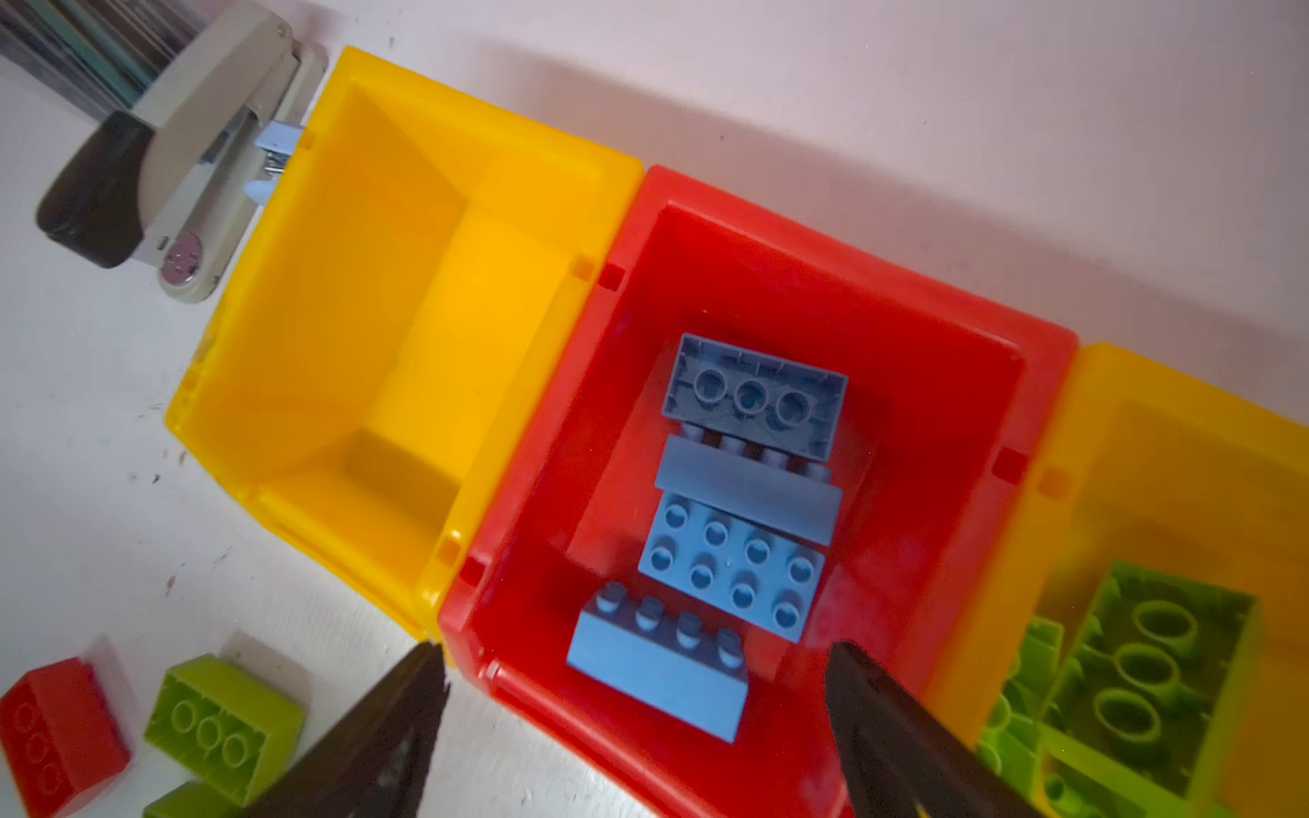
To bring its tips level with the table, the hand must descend 4.3 inches.
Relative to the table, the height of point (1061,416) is 3.1 inches.
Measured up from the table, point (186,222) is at 0.7 inches.
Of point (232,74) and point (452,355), point (452,355) is lower.
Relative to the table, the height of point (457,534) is 3.2 inches.
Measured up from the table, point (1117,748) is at 1.8 inches.
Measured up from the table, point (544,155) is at 3.1 inches.
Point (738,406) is 1.1 inches above the table.
